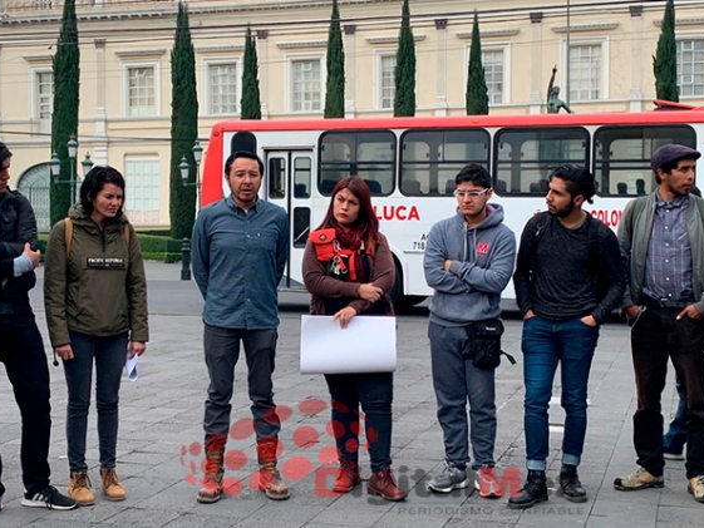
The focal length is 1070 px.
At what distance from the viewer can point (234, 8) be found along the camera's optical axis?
133 feet

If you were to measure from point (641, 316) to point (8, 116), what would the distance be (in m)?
41.2

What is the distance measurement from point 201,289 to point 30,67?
131 ft

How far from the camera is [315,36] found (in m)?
40.0

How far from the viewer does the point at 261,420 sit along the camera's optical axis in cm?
591

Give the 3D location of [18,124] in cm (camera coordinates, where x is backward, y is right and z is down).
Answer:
(-4324, -1358, -567)

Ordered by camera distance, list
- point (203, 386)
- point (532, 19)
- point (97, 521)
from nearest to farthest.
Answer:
point (97, 521)
point (203, 386)
point (532, 19)

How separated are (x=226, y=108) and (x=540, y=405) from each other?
36865 mm

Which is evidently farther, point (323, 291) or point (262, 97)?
point (262, 97)

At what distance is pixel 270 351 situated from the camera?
5.90 m

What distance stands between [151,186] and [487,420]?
37423 mm

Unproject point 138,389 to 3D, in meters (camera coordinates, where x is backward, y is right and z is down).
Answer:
(-9.36, -1.88, 1.10)

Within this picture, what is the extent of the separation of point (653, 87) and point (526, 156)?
70.6 ft

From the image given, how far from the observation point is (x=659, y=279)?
5.86 meters

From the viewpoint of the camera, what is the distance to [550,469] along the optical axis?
21.0 ft

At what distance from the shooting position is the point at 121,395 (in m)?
9.04

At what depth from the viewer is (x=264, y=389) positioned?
5890 millimetres

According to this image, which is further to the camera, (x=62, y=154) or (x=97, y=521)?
(x=62, y=154)

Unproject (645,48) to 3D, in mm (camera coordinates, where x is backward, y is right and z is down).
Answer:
(-36101, 9917, -7290)

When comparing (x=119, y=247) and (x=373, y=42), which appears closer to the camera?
(x=119, y=247)

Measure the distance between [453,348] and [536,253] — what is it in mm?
683

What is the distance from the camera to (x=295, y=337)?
13.7 metres

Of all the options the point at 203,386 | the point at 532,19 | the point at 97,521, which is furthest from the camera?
the point at 532,19
